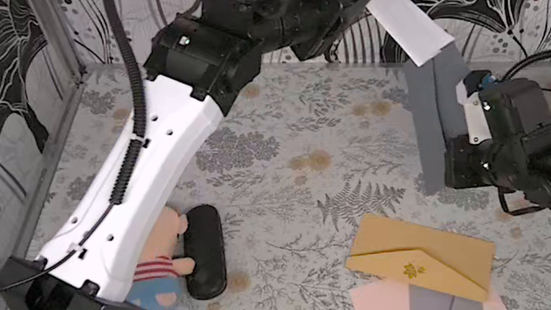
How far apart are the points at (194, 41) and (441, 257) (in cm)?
57.3
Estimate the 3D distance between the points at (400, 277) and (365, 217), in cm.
13.3
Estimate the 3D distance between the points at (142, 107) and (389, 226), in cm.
60.4
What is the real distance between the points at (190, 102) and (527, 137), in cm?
35.2
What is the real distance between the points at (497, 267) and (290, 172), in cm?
38.5
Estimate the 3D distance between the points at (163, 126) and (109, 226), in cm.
8.8
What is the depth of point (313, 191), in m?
1.044
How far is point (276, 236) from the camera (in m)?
0.988
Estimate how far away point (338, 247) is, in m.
0.976
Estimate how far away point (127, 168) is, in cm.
46.8
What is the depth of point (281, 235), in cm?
98.8
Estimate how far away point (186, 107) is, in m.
0.495
